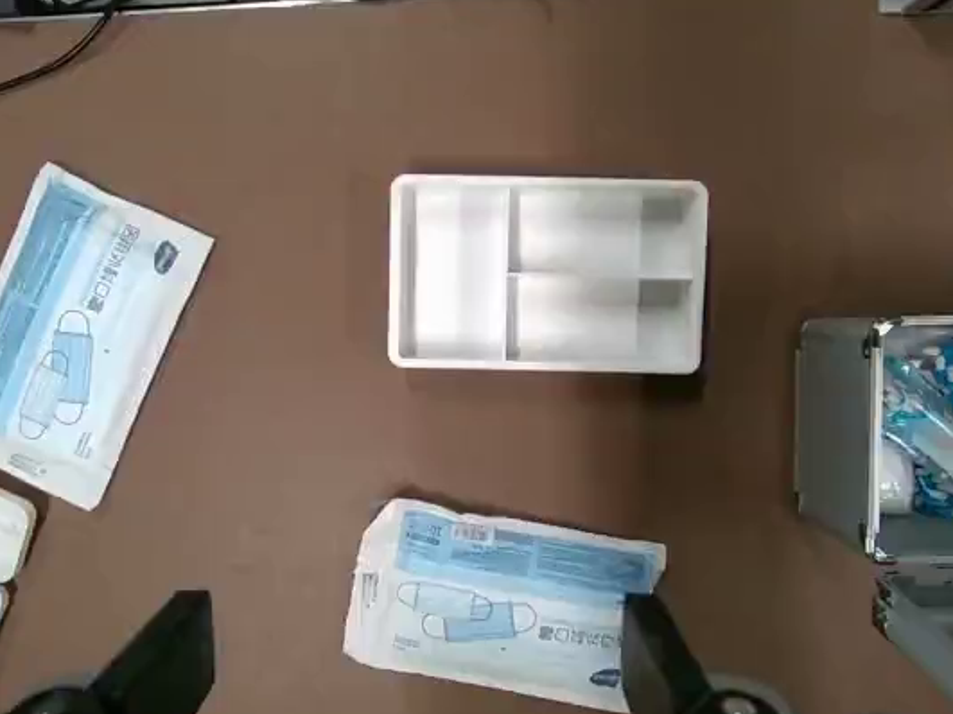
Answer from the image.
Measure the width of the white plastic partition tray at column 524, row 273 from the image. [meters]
0.146 meters
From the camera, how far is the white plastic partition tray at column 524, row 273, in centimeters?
55.2 centimeters
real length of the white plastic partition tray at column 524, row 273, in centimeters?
23.9 centimeters
